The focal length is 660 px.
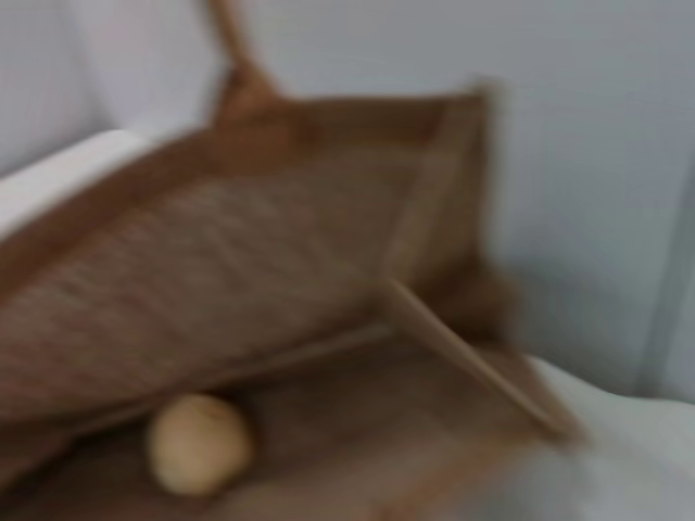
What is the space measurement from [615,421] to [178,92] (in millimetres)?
521

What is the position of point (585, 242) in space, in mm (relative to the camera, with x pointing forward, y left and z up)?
(406, -142, 12)

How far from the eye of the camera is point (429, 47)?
16.62 inches

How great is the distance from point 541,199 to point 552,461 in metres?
0.159

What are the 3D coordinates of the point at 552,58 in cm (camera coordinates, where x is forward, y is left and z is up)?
(36.9, -11.0, 11.4)

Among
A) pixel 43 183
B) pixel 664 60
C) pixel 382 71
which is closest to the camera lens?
pixel 664 60

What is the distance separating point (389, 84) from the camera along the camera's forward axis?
457 mm

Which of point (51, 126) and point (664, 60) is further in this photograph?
point (51, 126)

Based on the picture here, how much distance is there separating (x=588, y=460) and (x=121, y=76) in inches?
24.46

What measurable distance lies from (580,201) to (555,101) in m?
0.062

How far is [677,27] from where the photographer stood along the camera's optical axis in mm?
318

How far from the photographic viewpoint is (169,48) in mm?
657

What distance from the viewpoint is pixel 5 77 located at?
71.3 centimetres

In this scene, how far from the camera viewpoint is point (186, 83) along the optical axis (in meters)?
0.668

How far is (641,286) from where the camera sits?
1.283 feet

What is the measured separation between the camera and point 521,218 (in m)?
0.432

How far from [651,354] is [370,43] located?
27.2cm

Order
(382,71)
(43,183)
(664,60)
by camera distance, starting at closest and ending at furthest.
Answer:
1. (664,60)
2. (382,71)
3. (43,183)

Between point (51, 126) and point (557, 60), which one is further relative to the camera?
point (51, 126)

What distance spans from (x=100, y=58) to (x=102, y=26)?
0.045 metres

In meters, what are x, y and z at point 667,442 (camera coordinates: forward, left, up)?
(0.382, -0.179, -0.104)

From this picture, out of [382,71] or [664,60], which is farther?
[382,71]

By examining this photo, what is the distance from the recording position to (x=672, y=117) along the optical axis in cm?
34.1
